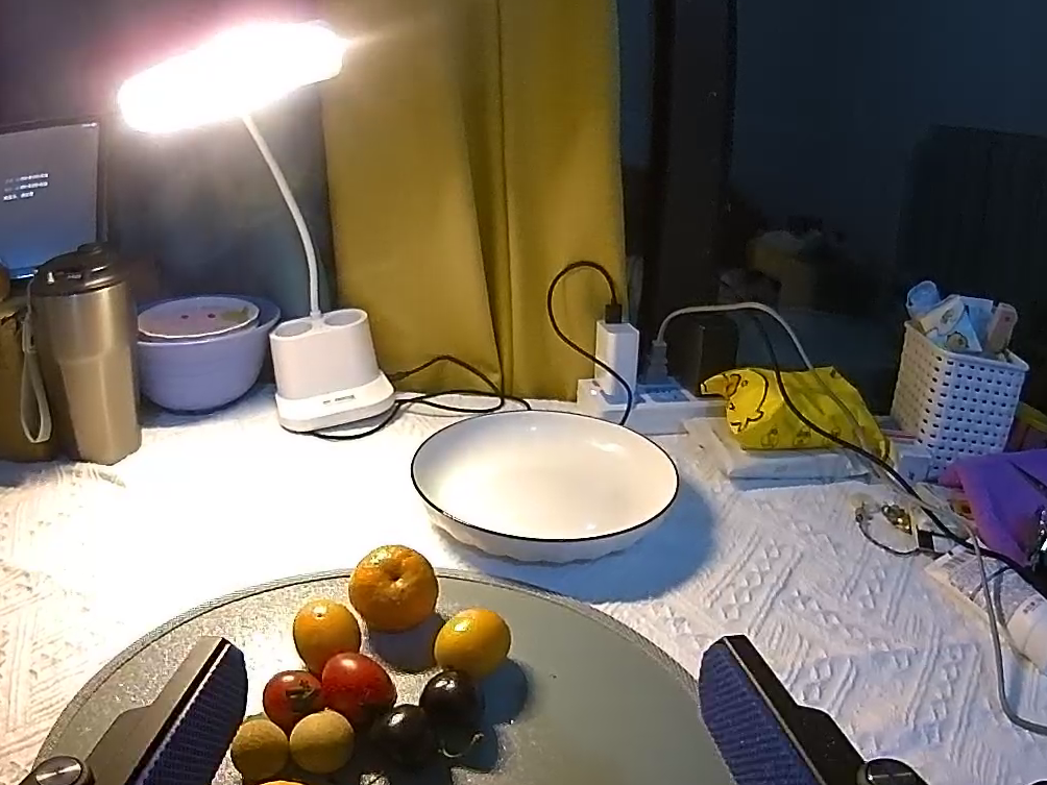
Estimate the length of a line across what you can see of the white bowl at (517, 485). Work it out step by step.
Actual size ~ 17.3 cm
Opposite edges: (415, 486), (678, 486)
Size in the image = 678 - 415 = 263 px
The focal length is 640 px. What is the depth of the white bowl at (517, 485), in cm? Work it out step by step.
Depth = focal length * actual size / size in the image = 640 * 17.3 / 263 = 42.1 cm
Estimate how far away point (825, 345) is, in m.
0.623
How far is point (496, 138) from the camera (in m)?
0.482
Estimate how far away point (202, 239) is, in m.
0.599
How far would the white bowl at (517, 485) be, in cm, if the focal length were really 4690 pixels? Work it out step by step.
Depth = focal length * actual size / size in the image = 4690 * 17.3 / 263 = 308.5 cm
